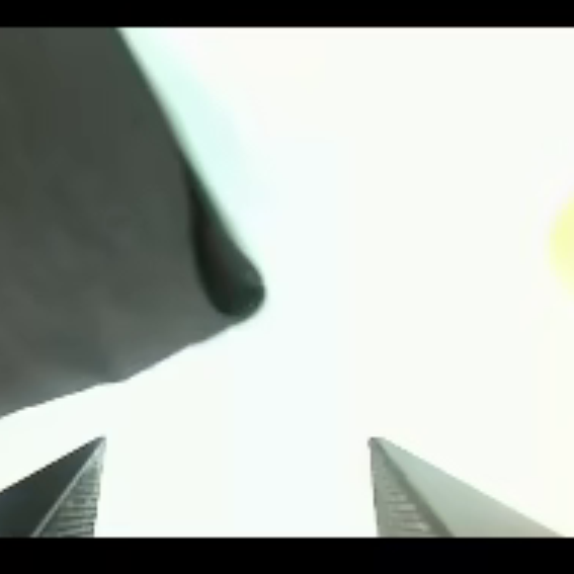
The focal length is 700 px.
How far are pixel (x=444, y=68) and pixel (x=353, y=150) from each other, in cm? 2.9
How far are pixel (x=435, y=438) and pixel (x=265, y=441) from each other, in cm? 6.1
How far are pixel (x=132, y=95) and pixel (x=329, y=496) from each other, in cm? 14.9
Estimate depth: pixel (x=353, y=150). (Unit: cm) 18.2
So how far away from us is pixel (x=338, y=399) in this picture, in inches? 8.8
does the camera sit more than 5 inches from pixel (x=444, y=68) yes
